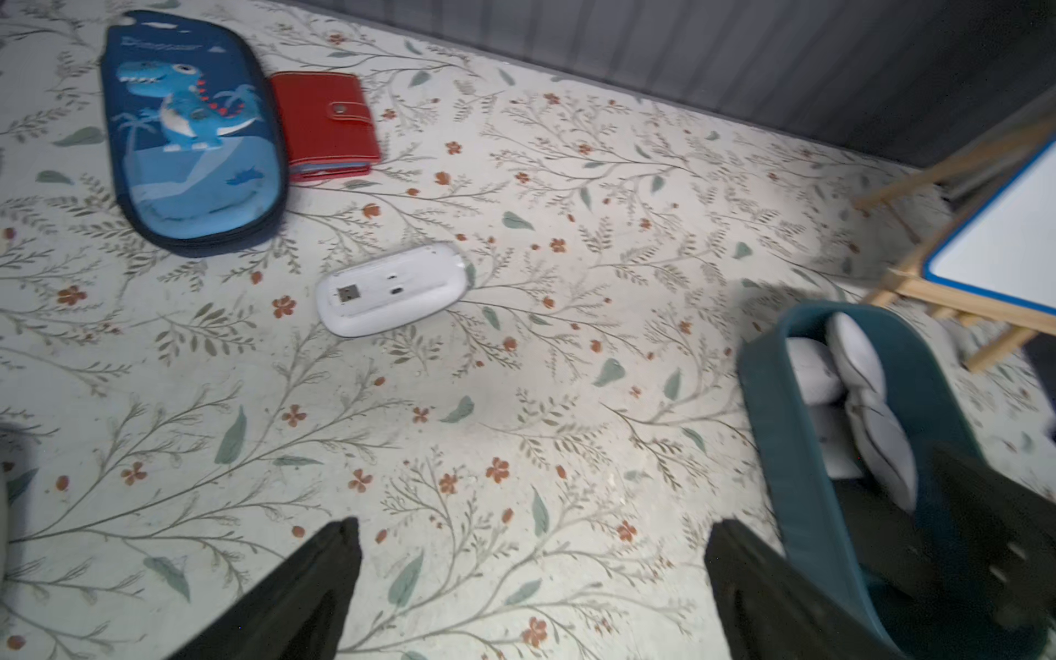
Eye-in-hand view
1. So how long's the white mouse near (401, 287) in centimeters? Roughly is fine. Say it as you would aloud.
eleven centimetres
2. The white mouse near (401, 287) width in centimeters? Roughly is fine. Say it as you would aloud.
five centimetres
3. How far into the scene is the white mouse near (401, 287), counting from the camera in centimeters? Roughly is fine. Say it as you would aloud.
twenty-eight centimetres
